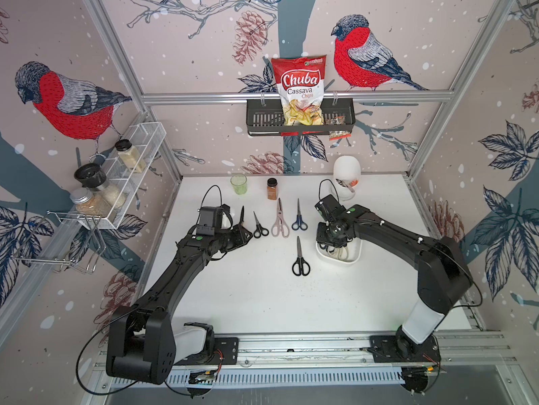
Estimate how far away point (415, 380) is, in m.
0.717
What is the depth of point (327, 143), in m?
1.178
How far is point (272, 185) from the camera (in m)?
1.069
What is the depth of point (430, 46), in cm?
84.4
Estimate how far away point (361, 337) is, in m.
0.779
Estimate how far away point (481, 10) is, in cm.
76.4
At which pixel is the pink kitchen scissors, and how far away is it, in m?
(281, 226), 1.038 m
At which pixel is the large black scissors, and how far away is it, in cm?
(300, 267), 91.5 cm
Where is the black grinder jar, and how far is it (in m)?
(91, 176), 0.623 m
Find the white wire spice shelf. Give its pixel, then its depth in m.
(105, 207), 0.648 m
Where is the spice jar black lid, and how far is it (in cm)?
(127, 151), 74.0 cm
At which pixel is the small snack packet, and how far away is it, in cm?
(334, 134), 91.4 cm
